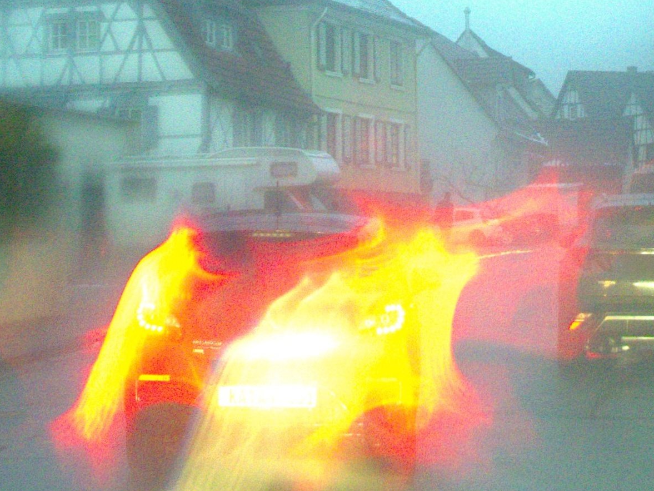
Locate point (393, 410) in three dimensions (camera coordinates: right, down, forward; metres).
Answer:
(0.34, 0.83, 9.62)

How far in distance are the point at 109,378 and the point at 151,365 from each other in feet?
0.87

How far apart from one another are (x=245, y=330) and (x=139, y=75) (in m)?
42.4

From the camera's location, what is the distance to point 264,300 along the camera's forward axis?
381 inches

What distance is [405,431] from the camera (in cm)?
964

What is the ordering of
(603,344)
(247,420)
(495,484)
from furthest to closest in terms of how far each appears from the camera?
(603,344) > (495,484) > (247,420)

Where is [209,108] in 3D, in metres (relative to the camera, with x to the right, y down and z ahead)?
(-3.15, -3.64, 50.96)

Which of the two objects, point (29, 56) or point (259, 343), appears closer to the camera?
point (259, 343)

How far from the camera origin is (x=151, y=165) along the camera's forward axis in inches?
1782

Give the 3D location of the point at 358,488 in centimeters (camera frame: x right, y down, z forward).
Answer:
(16, 123, 972)

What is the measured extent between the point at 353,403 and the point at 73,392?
141cm

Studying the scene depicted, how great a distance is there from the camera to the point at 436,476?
9689 millimetres

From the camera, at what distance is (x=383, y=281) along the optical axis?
9687 millimetres

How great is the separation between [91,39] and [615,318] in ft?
121

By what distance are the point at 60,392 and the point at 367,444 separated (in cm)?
158

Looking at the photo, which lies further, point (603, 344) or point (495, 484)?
point (603, 344)

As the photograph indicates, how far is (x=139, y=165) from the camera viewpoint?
149 ft

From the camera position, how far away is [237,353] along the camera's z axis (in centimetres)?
964

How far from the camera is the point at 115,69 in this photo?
51743 millimetres

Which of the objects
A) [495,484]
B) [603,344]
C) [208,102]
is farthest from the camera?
[208,102]

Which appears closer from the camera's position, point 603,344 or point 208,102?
point 603,344

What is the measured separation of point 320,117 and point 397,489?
48.3m

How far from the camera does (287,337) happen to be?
9635mm
